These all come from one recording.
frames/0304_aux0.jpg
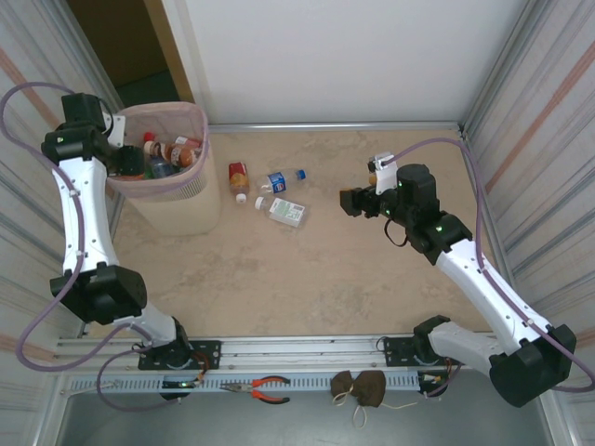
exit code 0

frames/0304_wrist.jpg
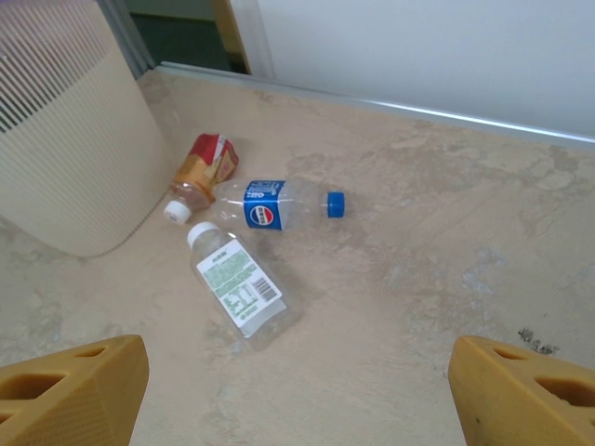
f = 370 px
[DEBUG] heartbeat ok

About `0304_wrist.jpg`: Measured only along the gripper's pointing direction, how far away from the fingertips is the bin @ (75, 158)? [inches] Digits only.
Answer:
12.0
